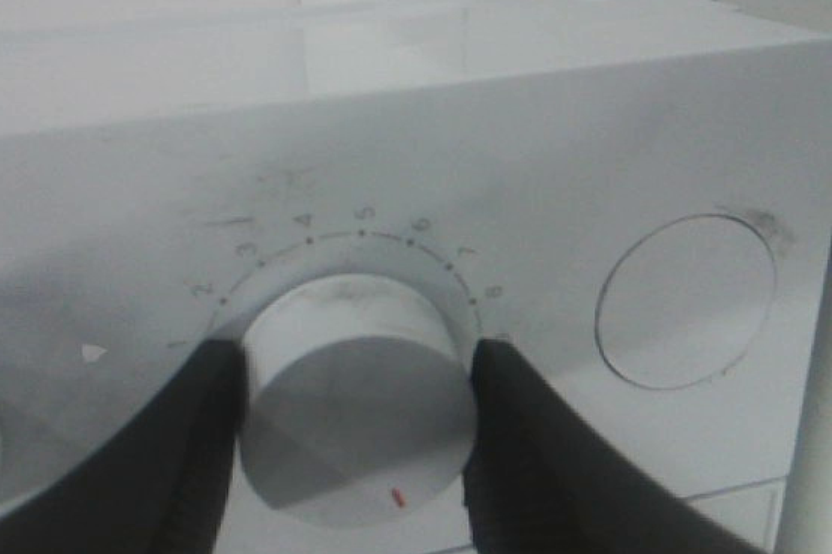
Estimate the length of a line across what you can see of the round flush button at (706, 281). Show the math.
Physical size ≈ 3.4 cm
Edges: (616, 373), (756, 232)
Apparent size = sqrt((756 - 616)^2 + (373 - 232)^2) = 199 px
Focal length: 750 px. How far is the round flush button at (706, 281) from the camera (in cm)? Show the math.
Distance from the camera = focal length * physical size / apparent size = 750 * 3.4 / 199 = 12.8 cm
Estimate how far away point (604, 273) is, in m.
0.122
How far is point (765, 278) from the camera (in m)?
0.133
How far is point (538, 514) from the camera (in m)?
0.091
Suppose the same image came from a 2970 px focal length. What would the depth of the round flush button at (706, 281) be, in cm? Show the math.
Distance from the camera = focal length * physical size / apparent size = 2970 * 3.4 / 199 = 50.7 cm
